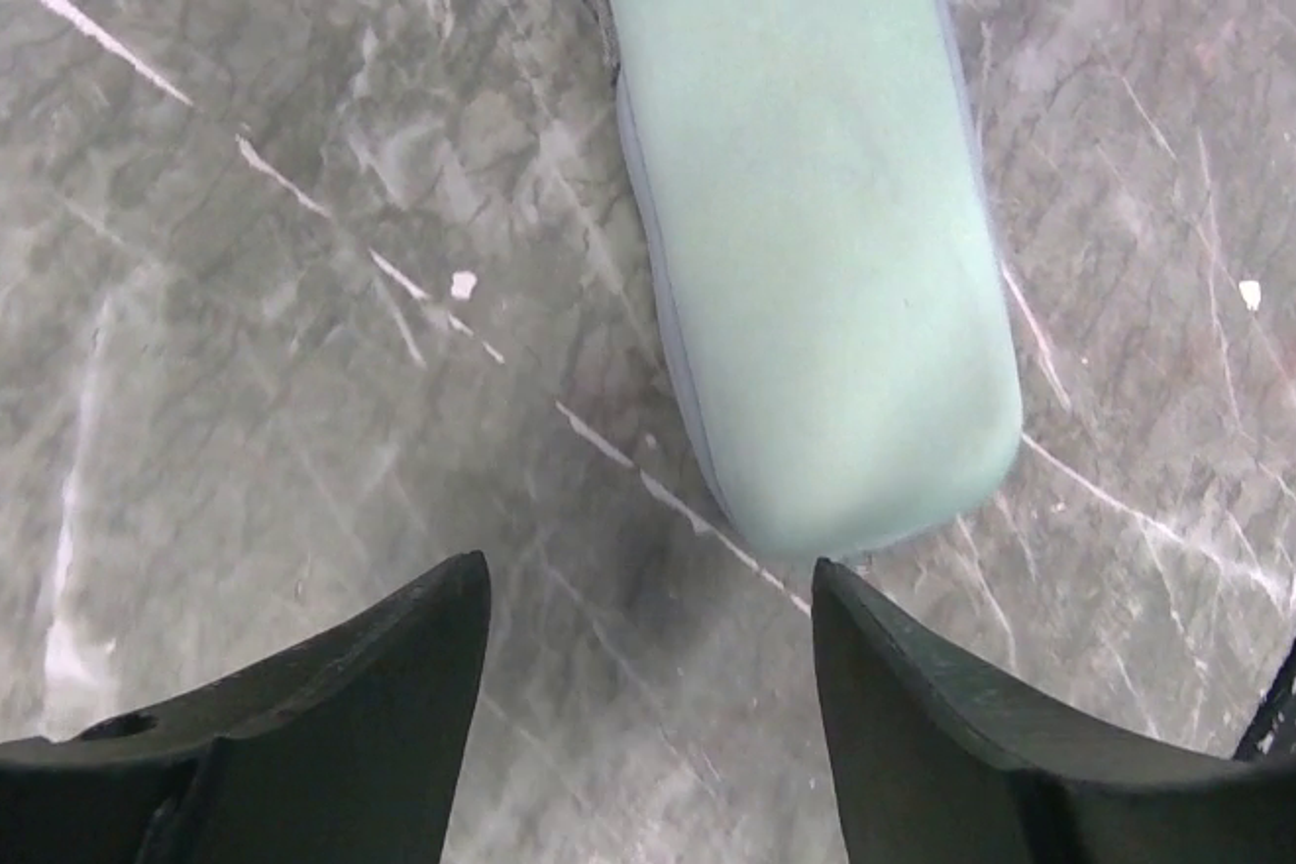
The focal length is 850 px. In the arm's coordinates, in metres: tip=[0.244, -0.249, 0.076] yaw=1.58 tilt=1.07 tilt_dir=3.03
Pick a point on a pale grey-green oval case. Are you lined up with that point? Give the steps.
Pale grey-green oval case: pixel (792, 99)
Going straight down, the gripper lands at: (600, 587)
Error right in the picture ≈ 0.028 m
Error up in the picture ≈ 0.098 m
Picture right, in the arm's axes = (cos(yaw), sin(yaw)) = (cos(1.58), sin(1.58)) = (-0.009, 1.000)
Picture up, in the arm's axes = (-sin(yaw), cos(yaw)) = (-1.000, -0.009)
Move = error right × picture right + error up × picture up = 0.028 × (-0.009, 1.000) + 0.098 × (-1.000, -0.009) = (-0.098, 0.027) m
New position = tip + move = (0.244, -0.249) + (-0.098, 0.027) = (0.146, -0.222) m
Distance to move = √((-0.098)² + 0.027²) = 0.102 m
Lined up (within 0.02 m)? 0.102 ≥ 0.02, so no
